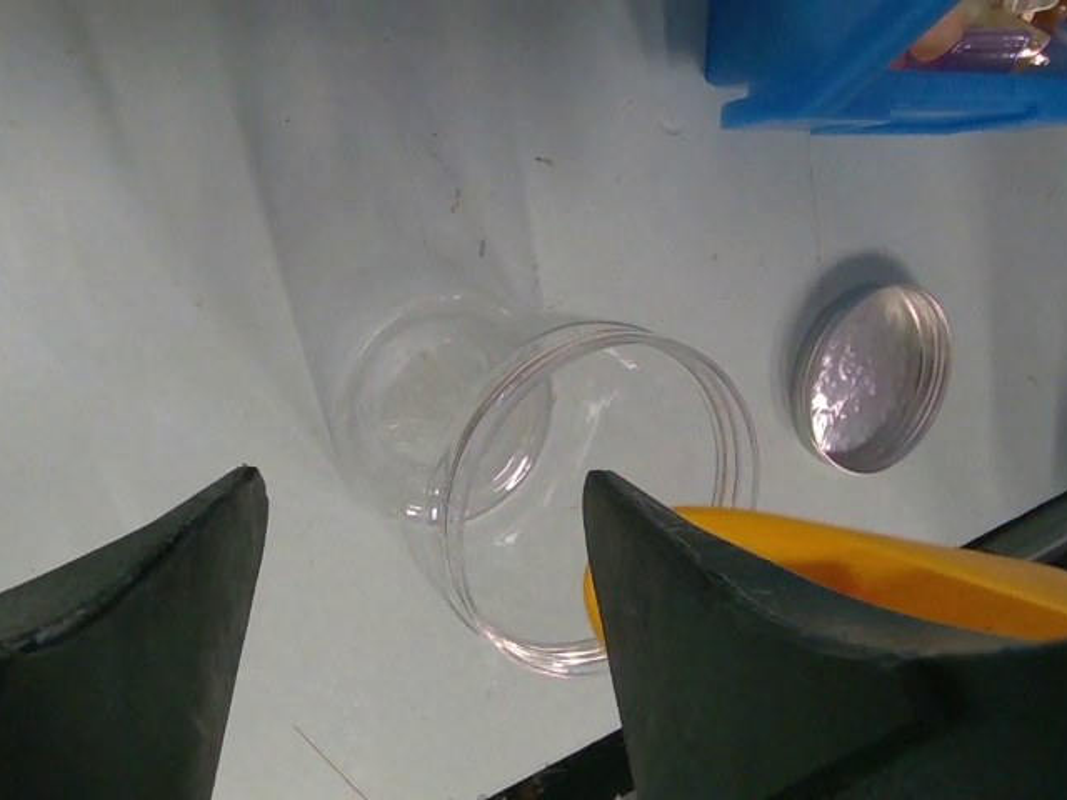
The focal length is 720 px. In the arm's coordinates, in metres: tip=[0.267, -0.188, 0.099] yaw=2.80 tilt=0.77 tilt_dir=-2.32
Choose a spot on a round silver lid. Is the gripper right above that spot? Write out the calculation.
Round silver lid: pixel (872, 362)
Spot straight below the gripper: (317, 404)
Offset right in the image ≈ 0.253 m
Offset up in the image ≈ 0.001 m
Image right, in the arm's axes = (cos(yaw), sin(yaw)) = (cos(2.80), sin(2.80)) = (-0.942, 0.335)
Image up, in the arm's axes = (-sin(yaw), cos(yaw)) = (-0.335, -0.942)
Move = offset right × image right + offset up × image up = 0.253 × (-0.942, 0.335) + 0.001 × (-0.335, -0.942) = (-0.239, 0.084) m
Goal = tip + move = (0.267, -0.188) + (-0.239, 0.084) = (0.028, -0.104) m
Length of the move = √((-0.239)² + 0.084²) = 0.253 m
Lined up (within 0.02 m)? 0.253 ≥ 0.02, so no
